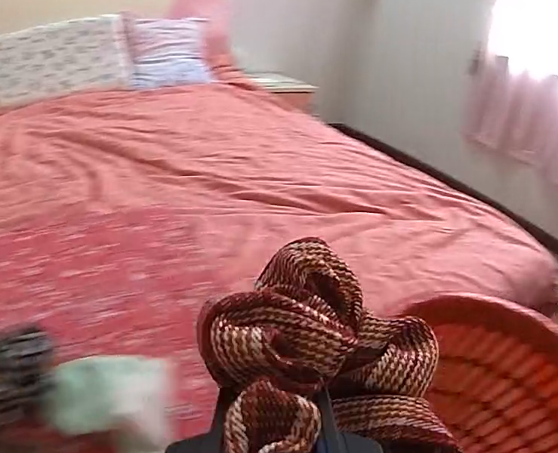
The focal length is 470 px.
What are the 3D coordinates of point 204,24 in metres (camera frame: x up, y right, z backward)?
(1.040, -0.371, -2.195)

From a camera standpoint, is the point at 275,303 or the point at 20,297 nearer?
the point at 275,303

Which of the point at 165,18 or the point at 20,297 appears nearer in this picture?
the point at 20,297

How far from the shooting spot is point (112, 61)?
6.141 feet

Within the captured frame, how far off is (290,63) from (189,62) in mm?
882

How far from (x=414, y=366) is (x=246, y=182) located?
1.116 meters

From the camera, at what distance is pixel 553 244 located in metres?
2.199

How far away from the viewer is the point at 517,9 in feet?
6.752

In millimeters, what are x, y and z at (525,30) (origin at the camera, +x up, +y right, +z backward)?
(1082, 1283, -2060)

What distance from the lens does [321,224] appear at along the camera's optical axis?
3.455 ft

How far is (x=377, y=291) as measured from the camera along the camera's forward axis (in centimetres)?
82.8

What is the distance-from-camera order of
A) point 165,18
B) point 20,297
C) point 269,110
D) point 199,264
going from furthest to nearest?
point 165,18, point 269,110, point 199,264, point 20,297

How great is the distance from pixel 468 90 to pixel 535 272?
68.03 inches

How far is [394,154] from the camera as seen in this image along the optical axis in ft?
9.750

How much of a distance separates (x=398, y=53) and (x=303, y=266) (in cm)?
298.7

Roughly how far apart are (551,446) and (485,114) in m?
2.340

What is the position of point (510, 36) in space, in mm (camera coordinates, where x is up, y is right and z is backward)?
(1065, 1232, -2140)

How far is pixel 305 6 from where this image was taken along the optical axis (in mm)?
2650

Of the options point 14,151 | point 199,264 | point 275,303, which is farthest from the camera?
point 14,151

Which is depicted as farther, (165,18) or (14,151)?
(165,18)

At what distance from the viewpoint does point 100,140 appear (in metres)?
1.365

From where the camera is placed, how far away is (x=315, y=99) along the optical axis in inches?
119.73

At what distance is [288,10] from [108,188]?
1984 millimetres
